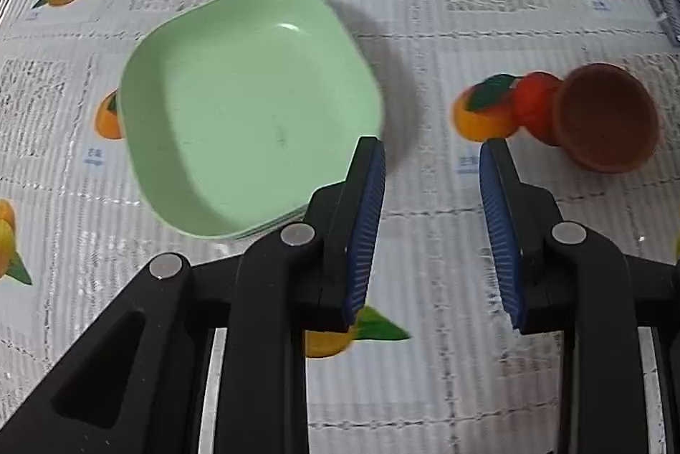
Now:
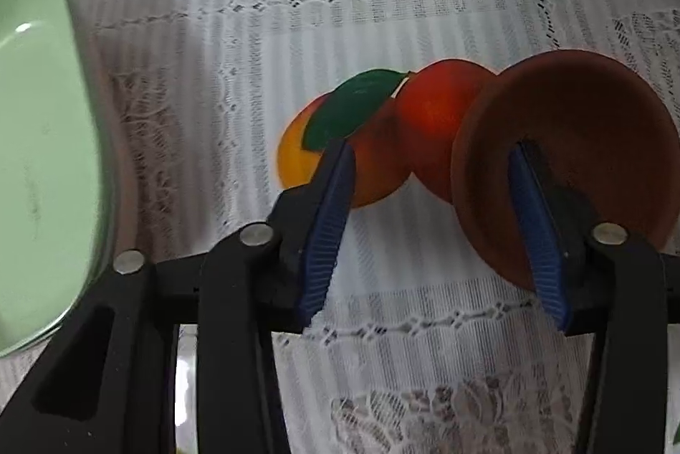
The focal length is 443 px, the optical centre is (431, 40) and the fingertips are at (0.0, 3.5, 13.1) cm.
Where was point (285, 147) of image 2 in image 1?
[456, 109]
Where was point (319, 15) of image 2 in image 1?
[469, 44]
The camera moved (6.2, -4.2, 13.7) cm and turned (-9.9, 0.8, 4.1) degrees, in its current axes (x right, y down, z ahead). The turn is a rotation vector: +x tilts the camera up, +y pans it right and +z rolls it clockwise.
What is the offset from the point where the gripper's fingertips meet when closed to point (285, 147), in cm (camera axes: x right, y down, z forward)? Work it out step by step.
In image 1: (456, 109)
Lens distortion: small
With the camera's turn undone = (456, 109) rotated by (9.9, -0.8, -4.1) degrees = (452, 30)
Parallax in x = 452 - 285 = 167 px
Pixels from centre = 452 - 431 = 21 px
Depth = (focal length * move right - pixels from centre * move ahead) / parallax = (443 * 6.2 - 21 * 13.7) / 167 = (2746.6 - 287.7) / 167 = 2458.9 / 167 = 14.7 cm
Right of the camera ~ -5.2 cm
Down from the camera ~ 3.8 cm
Offset = (right, down, depth) - fingertips = (-5.2, 3.8, 14.7) - (0.0, 3.5, 13.1) = (-5.2, 0.3, 1.6) cm
Between the fingers? no
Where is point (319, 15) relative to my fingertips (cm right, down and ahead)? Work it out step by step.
In image 1: (469, 44)
Lens distortion: small
With the camera's turn undone = (469, 44) rotated by (9.9, -0.8, -4.1) degrees = (461, -36)
Parallax in x = 461 - 319 = 142 px
Pixels from centre = 461 - 431 = 30 px
Depth = (focal length * move right - pixels from centre * move ahead) / parallax = (443 * 6.2 - 30 * 13.7) / 142 = (2746.6 - 411) / 142 = 2335.6 / 142 = 16.4 cm
Right of the camera = (x - centre x) * depth / focal length = (319 - 431) * 16.4 / 443 = -4.1 cm
Down from the camera = (y - centre y) * depth / focal length = (15 - 40) * 16.4 / 443 = -0.9 cm
Offset = (right, down, depth) - fingertips = (-4.1, -0.9, 16.4) - (0.0, 3.5, 13.1) = (-4.1, -4.4, 3.3) cm
Between the fingers? no
